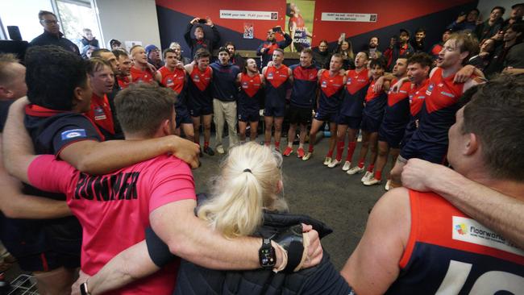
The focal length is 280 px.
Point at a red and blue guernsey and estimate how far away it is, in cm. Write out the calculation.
Pixel: (396, 115)
Opposite edges: (389, 144), (404, 83)
Apparent size = sqrt((404 - 389)^2 + (144 - 83)^2) = 63 px
Physical size: about 63.4 cm
Distance = focal length * physical size / apparent size = 280 * 63.4 / 63 = 281.8 cm
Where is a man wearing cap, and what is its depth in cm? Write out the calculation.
Pixel: (52, 33)
Opposite edges: (38, 13), (77, 54)
Apparent size = sqrt((77 - 38)^2 + (54 - 13)^2) = 57 px
Physical size: about 68.1 cm
Distance = focal length * physical size / apparent size = 280 * 68.1 / 57 = 334.5 cm
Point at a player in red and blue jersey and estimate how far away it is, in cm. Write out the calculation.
Pixel: (439, 105)
Opposite edges: (397, 184), (467, 35)
Apparent size = sqrt((467 - 397)^2 + (184 - 35)^2) = 165 px
Physical size: about 133.9 cm
Distance = focal length * physical size / apparent size = 280 * 133.9 / 165 = 227.2 cm
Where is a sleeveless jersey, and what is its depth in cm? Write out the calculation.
Pixel: (438, 109)
Opposite edges: (430, 142), (448, 76)
Apparent size = sqrt((448 - 430)^2 + (142 - 76)^2) = 68 px
Physical size: about 55.0 cm
Distance = focal length * physical size / apparent size = 280 * 55.0 / 68 = 226.5 cm
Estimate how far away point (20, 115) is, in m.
1.307
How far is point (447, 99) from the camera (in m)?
2.220
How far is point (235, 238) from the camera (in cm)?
94.5
